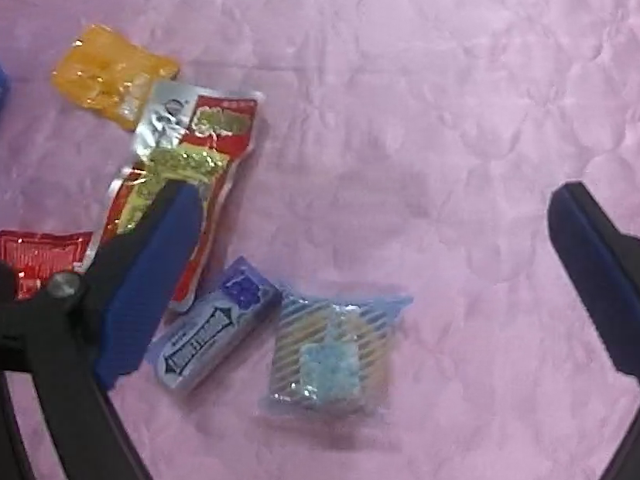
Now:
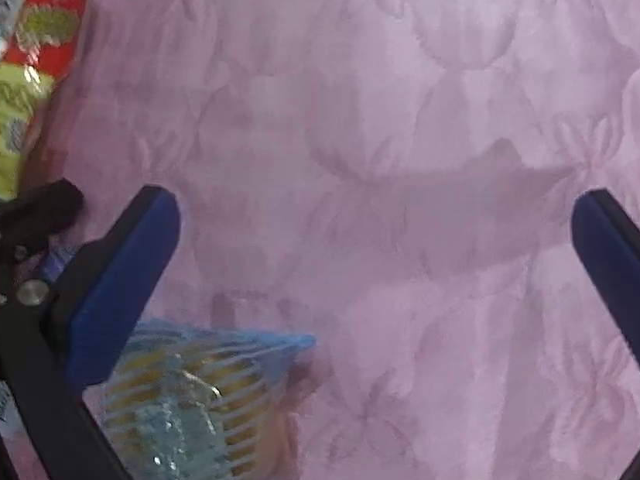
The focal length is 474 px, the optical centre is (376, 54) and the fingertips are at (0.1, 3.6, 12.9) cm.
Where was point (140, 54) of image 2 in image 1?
[293, 145]
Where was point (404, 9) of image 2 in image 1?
[455, 125]
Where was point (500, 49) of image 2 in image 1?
[511, 147]
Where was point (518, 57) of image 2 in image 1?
[520, 152]
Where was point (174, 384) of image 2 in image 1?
[334, 328]
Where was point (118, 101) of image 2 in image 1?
[278, 173]
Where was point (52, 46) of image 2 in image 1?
[225, 135]
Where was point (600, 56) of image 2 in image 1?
[569, 151]
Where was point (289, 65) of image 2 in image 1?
[391, 155]
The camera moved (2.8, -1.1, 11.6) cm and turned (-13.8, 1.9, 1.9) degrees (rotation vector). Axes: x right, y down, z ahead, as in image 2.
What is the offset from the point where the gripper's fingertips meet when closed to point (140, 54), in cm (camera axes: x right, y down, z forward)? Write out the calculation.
Match in image 1: (293, 145)
Lens distortion: too large to triangulate
Depth ≈ 15.4 cm
Right of the camera ≈ -8.4 cm
Down from the camera ≈ 0.0 cm
Offset = (right, down, depth) − fingertips = (-8.4, 0.0, 15.4) − (0.1, 3.6, 12.9) = (-8.5, -3.6, 2.5) cm
Between the fingers? no
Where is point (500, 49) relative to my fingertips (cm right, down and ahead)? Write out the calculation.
Match in image 1: (511, 147)
Lens distortion: too large to triangulate
Depth ≈ 15.4 cm
Right of the camera = (x − centre x) × depth / focal length = (500 − 376) × 15.4 / 474 = 4.0 cm
Down from the camera = (y − centre y) × depth / focal length = (49 − 54) × 15.4 / 474 = -0.2 cm
Offset = (right, down, depth) − fingertips = (4.0, -0.2, 15.4) − (0.1, 3.6, 12.9) = (3.9, -3.8, 2.5) cm
Between the fingers? no
